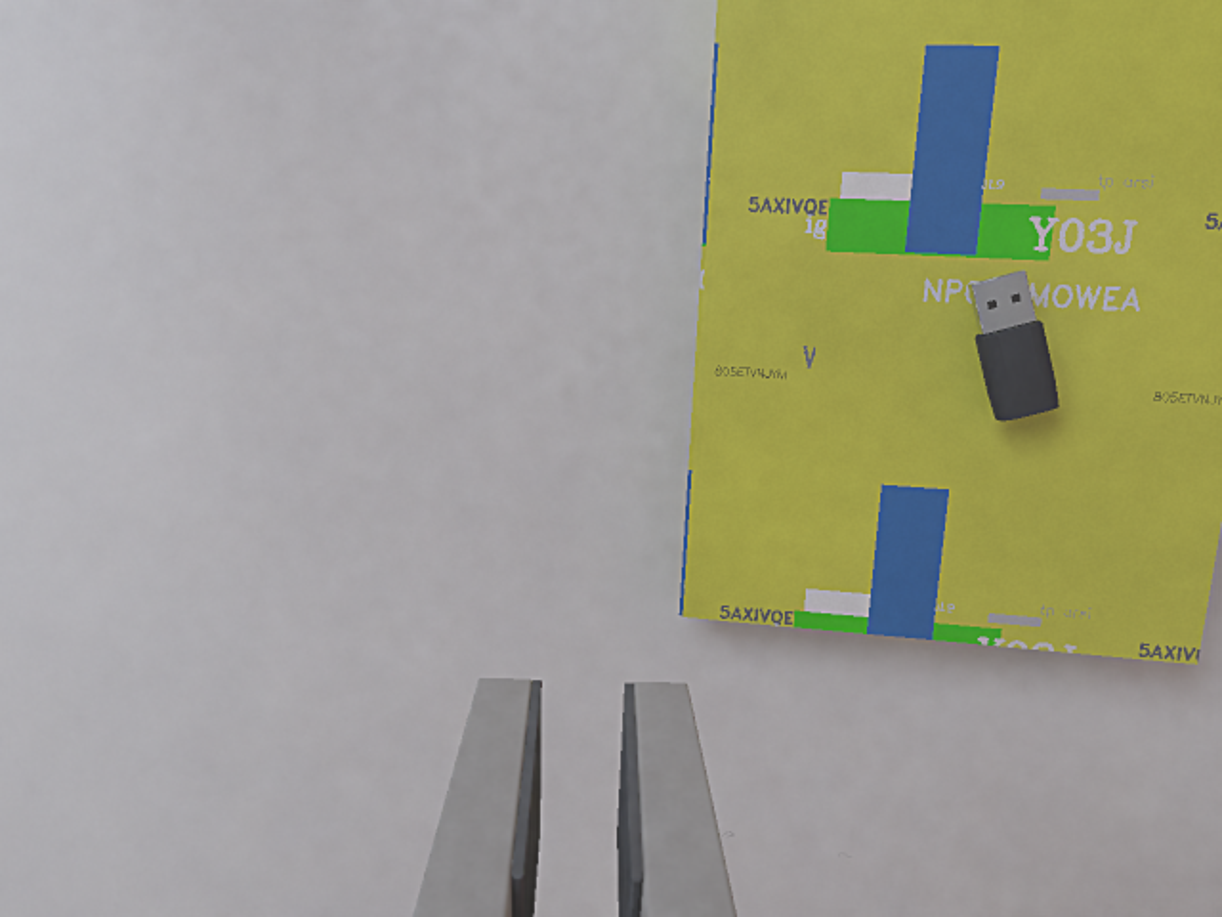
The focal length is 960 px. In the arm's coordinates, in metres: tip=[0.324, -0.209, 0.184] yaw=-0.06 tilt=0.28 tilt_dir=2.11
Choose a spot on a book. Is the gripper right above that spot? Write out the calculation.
Book: pixel (879, 325)
Where the gripper would land: (676, 489)
Offset right in the picture ≈ 0.048 m
Offset up in the picture ≈ 0.047 m
Picture right, in the arm's axes = (cos(yaw), sin(yaw)) = (cos(-0.06), sin(-0.06)) = (0.998, -0.060)
Picture up, in the arm's axes = (-sin(yaw), cos(yaw)) = (0.060, 0.998)
Move = offset right × picture right + offset up × picture up = 0.048 × (0.998, -0.060) + 0.047 × (0.060, 0.998) = (0.051, 0.044) m
Goal = tip + move = (0.324, -0.209) + (0.051, 0.044) = (0.375, -0.165) m
Distance to move = √(0.051² + 0.044²) = 0.067 m
Lined up (within 0.02 m)? 0.067 ≥ 0.02, so no
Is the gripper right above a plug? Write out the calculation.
Plug: pixel (1012, 348)
Where the gripper would land: (676, 489)
Offset right in the picture ≈ 0.077 m
Offset up in the picture ≈ 0.044 m
Picture right, in the arm's axes = (cos(yaw), sin(yaw)) = (cos(-0.06), sin(-0.06)) = (0.998, -0.060)
Picture up, in the arm's axes = (-sin(yaw), cos(yaw)) = (0.060, 0.998)
Move = offset right × picture right + offset up × picture up = 0.077 × (0.998, -0.060) + 0.044 × (0.060, 0.998) = (0.079, 0.039) m
Goal = tip + move = (0.324, -0.209) + (0.079, 0.039) = (0.403, -0.170) m
Distance to move = √(0.079² + 0.039²) = 0.088 m
Lined up (within 0.02 m)? 0.088 ≥ 0.02, so no
